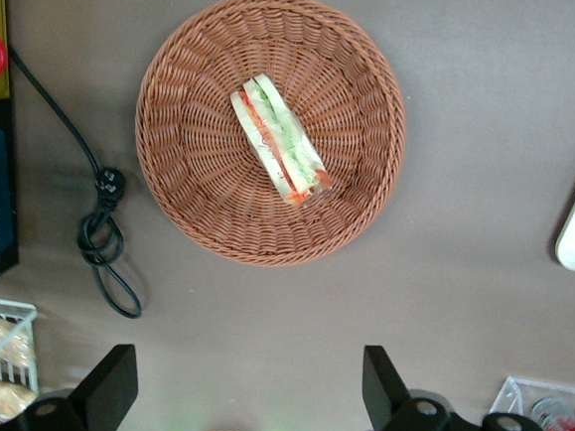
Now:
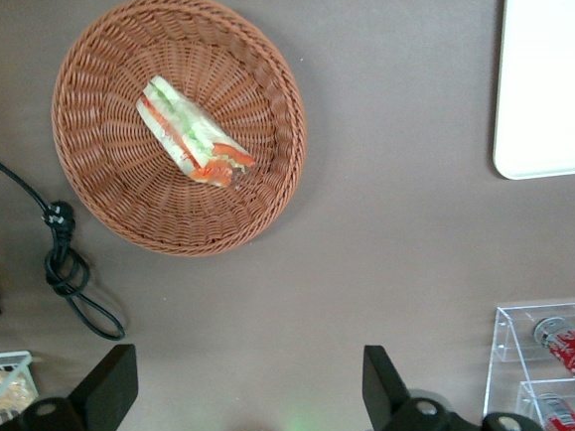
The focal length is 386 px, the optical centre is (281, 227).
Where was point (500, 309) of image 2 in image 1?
[510, 379]
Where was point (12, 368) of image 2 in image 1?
[15, 321]
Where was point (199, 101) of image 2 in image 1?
[295, 111]
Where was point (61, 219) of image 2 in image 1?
[113, 189]
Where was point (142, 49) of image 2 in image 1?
[253, 40]
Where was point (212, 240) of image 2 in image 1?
[265, 252]
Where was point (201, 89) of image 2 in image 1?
[301, 100]
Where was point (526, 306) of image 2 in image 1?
[535, 383]
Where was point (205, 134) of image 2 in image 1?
[305, 157]
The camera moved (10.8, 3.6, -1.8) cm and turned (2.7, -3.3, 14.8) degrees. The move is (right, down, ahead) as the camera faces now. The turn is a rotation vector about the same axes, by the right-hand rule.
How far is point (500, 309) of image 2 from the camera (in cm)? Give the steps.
Match in image 1: (510, 379)
Lens distortion: small
Corrected for the turn = (510, 379) rotated by (-2.7, 3.3, -14.8) degrees = (581, 336)
Shift in x = 581 - 500 = 81 px
Pixels from centre = 581 - 281 = 300 px
Depth = (focal length · move right - pixels from centre · move ahead) / shift = (386 · 10.8 - 300 · (-1.8)) / 81 = (4168.8 - (-540)) / 81 = 4708.8 / 81 = 58.1 cm
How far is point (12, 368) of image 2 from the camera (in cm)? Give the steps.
Match in image 1: (15, 321)
Lens distortion: small
Corrected for the turn = (15, 321) rotated by (-2.7, 3.3, -14.8) degrees = (76, 398)
Shift in x = 76 - 12 = 64 px
Pixels from centre = 76 - 281 = -205 px
Depth = (focal length · move right - pixels from centre · move ahead) / shift = (386 · 10.8 - (-205) · (-1.8)) / 64 = (4168.8 - 369) / 64 = 3799.8 / 64 = 59.4 cm
